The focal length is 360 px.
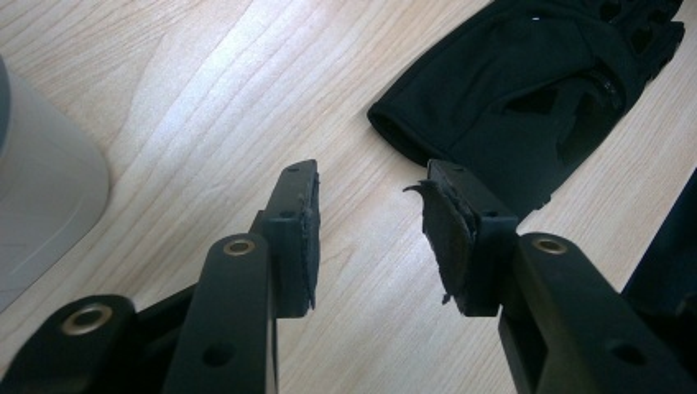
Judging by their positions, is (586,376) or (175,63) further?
(175,63)

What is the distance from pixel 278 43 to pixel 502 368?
194 mm

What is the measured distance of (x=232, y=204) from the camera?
161mm

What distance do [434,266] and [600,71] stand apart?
0.141 meters

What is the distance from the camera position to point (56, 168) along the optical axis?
0.111 m

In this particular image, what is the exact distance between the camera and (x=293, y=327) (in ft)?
0.515

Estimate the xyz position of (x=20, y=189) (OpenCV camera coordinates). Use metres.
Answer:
(-0.089, -0.002, 0.096)

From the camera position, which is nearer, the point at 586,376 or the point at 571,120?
the point at 586,376

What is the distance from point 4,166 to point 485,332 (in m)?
0.189

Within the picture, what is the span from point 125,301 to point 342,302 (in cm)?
11.2

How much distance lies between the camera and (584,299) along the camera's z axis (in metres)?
0.060

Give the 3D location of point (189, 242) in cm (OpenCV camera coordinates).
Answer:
(-6.9, 2.0, 15.5)

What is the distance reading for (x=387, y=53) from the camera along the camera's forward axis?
0.189m

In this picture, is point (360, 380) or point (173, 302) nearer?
point (173, 302)

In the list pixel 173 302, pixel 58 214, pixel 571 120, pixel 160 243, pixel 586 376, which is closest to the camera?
pixel 586 376

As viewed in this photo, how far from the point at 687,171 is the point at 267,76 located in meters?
0.251

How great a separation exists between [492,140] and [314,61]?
9.6 centimetres

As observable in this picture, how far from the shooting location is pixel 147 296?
0.149 meters

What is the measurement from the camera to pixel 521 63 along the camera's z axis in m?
0.187

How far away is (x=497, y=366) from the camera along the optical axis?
6.75 inches

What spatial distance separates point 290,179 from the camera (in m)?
0.101

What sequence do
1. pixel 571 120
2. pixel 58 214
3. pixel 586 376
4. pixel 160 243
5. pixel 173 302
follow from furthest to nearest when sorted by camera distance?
pixel 571 120, pixel 160 243, pixel 58 214, pixel 173 302, pixel 586 376

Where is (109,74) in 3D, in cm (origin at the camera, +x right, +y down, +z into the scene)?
(-10.9, -5.6, 16.1)
